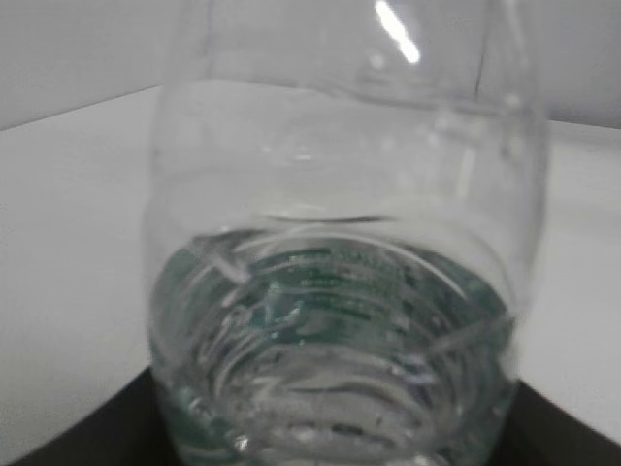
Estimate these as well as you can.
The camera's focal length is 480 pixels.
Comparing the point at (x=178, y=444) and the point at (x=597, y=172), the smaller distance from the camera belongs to the point at (x=178, y=444).
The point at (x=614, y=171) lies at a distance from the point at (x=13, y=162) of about 48 cm.
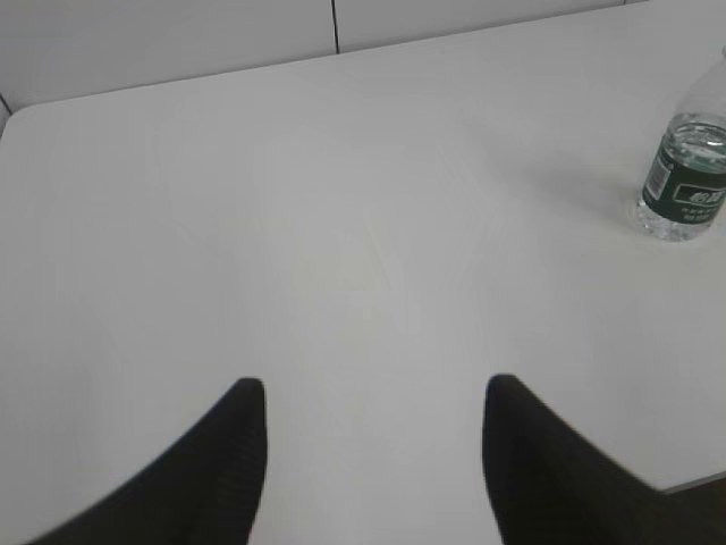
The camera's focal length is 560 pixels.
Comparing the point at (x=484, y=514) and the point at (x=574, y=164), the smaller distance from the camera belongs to the point at (x=484, y=514).
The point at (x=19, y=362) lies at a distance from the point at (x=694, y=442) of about 46 cm.
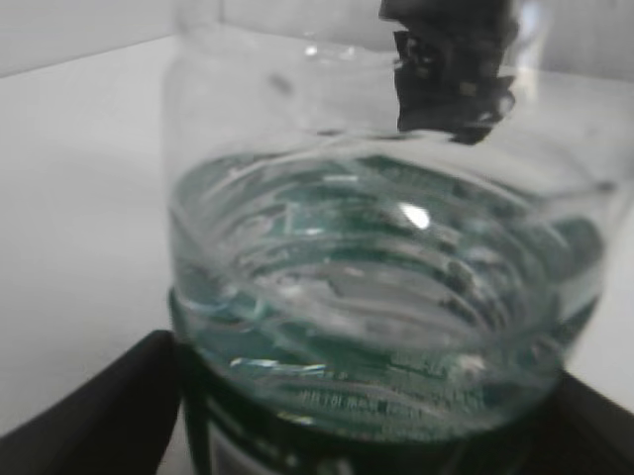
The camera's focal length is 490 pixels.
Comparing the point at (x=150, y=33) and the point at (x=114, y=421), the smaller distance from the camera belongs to the point at (x=114, y=421).
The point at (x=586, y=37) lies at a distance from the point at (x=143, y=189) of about 51 cm.
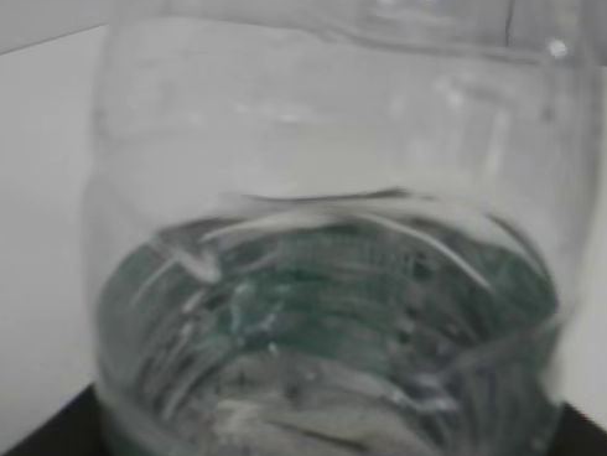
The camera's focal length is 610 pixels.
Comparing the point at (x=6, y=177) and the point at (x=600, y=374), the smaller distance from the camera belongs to the point at (x=600, y=374).
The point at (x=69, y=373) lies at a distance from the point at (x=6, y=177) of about 14 cm.
